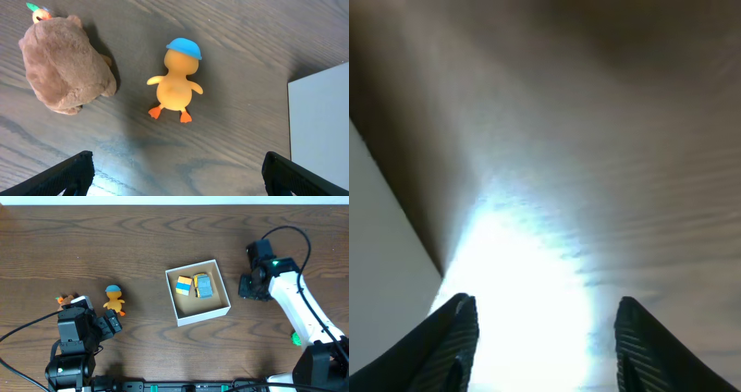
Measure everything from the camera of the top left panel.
Query: Gripper needs to face the brown plush toy located at [62, 62]. What's the shift across and up/down in cm? Round it. Answer in a sentence.
Result: Shift it 11 centimetres left and 3 centimetres up.
Query: if the hand moves 4 centimetres straight ahead, does it still fall short of the brown plush toy located at [62, 62]
Result: Yes.
